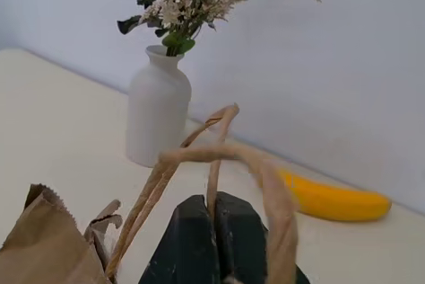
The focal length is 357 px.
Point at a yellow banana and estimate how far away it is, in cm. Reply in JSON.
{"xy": [334, 200], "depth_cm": 42.0}
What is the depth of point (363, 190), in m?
0.50
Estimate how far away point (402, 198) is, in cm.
47.6
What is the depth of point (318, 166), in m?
0.52
